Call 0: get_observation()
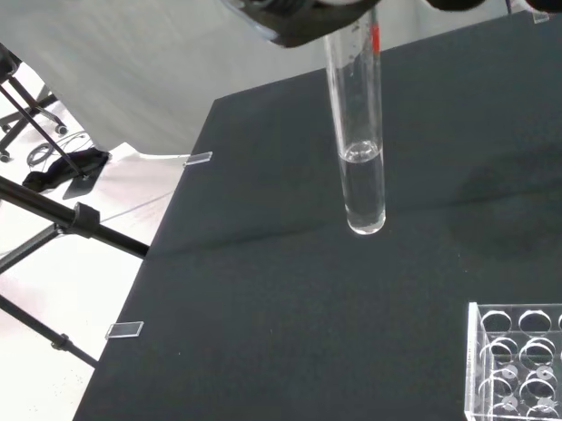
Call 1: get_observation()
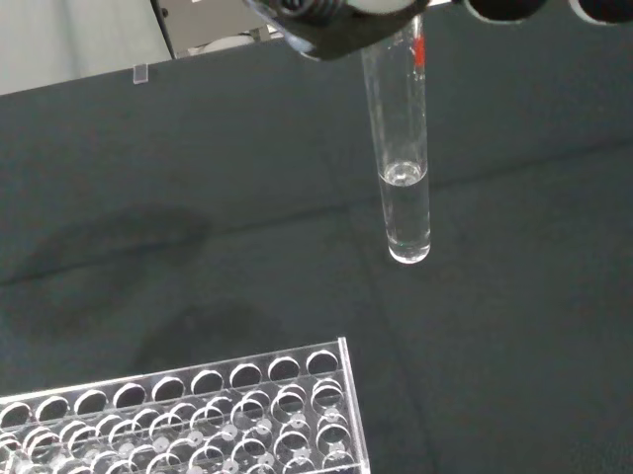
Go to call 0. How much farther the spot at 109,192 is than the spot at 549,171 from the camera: 7.1 ft.
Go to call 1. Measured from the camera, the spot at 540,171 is 1.9 ft away.
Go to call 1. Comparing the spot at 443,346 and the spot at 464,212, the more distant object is the spot at 464,212.
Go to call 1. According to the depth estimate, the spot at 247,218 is 1.9 ft from the camera.
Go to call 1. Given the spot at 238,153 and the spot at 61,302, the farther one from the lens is the spot at 238,153.
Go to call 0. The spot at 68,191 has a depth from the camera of 9.4 ft.
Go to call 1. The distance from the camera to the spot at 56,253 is 1.9 ft.
